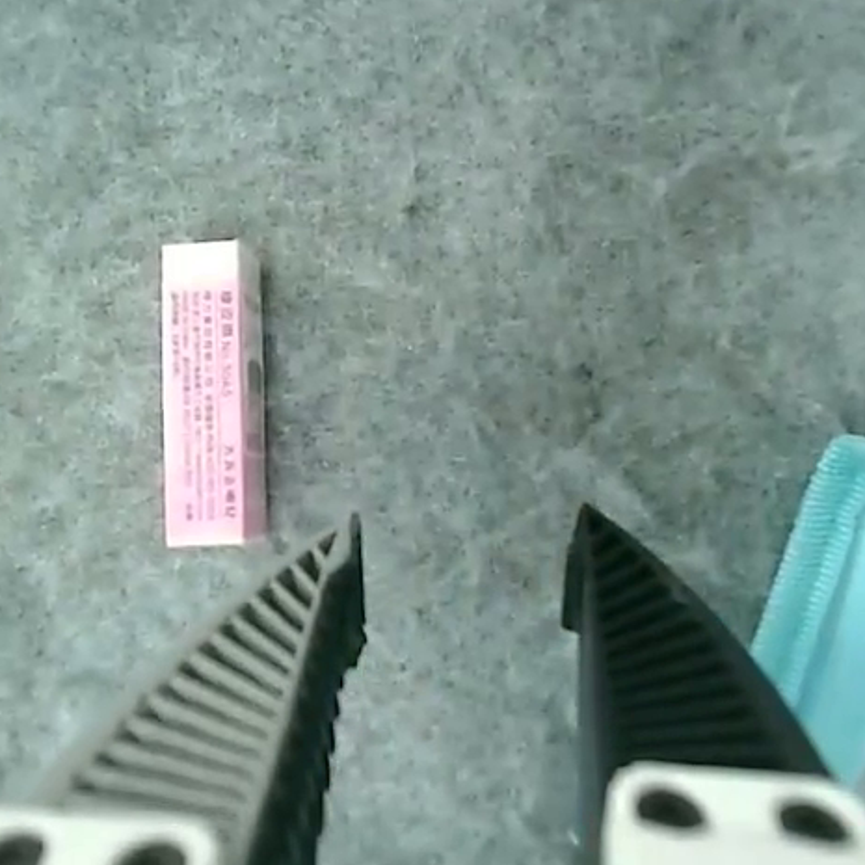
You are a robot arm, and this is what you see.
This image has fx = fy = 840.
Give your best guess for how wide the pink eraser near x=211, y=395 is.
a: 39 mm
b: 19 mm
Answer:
b
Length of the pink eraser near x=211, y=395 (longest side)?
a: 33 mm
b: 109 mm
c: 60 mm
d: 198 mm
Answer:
c
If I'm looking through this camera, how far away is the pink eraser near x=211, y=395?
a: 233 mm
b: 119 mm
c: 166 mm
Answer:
c
